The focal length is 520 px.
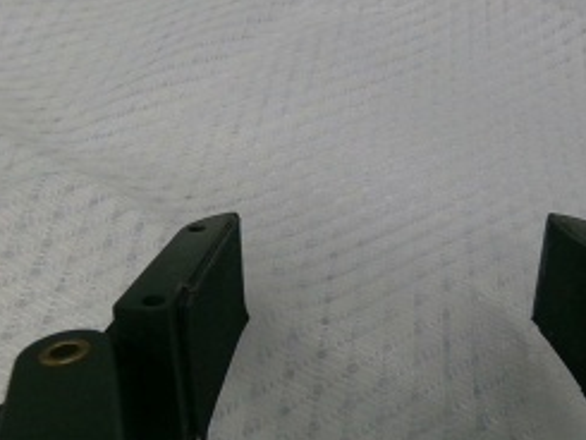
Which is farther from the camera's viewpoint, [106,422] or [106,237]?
[106,237]

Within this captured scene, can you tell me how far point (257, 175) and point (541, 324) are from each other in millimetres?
80

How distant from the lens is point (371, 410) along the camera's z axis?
10.5 cm

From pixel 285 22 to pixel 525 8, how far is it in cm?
8.6

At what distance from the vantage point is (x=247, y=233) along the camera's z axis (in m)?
0.131

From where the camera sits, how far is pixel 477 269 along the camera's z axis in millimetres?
123

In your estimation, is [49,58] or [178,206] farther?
[49,58]

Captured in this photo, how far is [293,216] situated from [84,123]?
67 millimetres

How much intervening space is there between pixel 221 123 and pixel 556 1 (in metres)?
0.132

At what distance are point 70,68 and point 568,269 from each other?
0.150m

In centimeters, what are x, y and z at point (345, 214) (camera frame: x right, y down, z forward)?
(1.4, -0.2, 13.3)

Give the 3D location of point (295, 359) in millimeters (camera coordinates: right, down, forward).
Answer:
(1, 30, 112)

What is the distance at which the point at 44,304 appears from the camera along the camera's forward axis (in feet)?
0.401

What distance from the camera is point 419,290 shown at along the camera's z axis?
4.74 inches

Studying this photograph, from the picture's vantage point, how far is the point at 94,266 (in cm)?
12.7

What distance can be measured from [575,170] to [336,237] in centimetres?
7.2

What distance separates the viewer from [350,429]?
0.104 metres

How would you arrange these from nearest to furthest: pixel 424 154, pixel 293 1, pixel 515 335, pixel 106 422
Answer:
pixel 106 422 < pixel 515 335 < pixel 424 154 < pixel 293 1

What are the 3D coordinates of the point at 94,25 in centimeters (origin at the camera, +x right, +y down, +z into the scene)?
(-6.4, -6.4, 17.8)

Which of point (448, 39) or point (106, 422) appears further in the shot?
point (448, 39)

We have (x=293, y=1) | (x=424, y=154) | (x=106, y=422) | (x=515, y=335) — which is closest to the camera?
(x=106, y=422)

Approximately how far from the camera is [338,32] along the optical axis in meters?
0.174

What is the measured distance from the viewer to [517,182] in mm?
137
